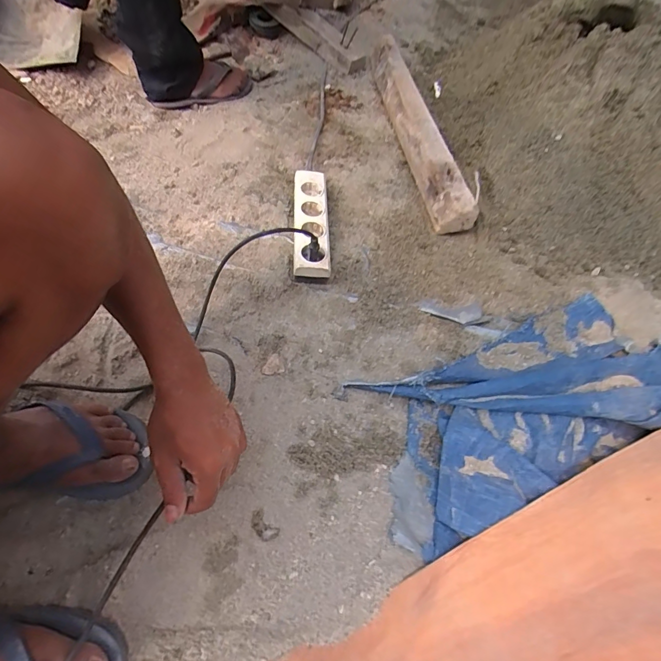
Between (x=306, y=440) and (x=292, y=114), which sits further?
(x=292, y=114)

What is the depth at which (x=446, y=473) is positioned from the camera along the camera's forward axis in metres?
0.514

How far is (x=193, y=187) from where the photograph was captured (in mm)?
766

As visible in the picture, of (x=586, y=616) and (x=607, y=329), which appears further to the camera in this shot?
(x=607, y=329)

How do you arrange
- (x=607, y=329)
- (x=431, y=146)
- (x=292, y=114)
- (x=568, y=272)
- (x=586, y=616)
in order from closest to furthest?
1. (x=586, y=616)
2. (x=607, y=329)
3. (x=568, y=272)
4. (x=431, y=146)
5. (x=292, y=114)

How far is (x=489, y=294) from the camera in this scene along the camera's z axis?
26.98 inches

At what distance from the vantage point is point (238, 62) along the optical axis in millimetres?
993

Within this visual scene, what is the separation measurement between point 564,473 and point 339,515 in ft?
1.019

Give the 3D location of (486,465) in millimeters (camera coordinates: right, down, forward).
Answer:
(208, 180, 526)

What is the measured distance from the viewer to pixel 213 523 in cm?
45.2

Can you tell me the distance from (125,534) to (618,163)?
0.942 metres

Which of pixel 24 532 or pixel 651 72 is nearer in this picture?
pixel 24 532

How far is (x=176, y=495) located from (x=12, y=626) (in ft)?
0.679

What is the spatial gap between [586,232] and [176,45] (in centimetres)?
86.0

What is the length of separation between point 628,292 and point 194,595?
0.796 m

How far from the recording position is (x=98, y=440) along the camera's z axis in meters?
0.472

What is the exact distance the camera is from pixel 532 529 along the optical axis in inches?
18.62

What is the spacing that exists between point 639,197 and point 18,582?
1049 mm

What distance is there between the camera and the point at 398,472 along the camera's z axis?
1.717ft

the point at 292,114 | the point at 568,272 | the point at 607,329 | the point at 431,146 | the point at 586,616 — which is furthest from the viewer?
the point at 292,114

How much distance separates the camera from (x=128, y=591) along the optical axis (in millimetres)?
427

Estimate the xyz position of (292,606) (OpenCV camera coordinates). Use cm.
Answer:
(-4.2, 30.0, 43.0)

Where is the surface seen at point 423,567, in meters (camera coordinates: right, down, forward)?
(0.107, 0.272, 0.453)
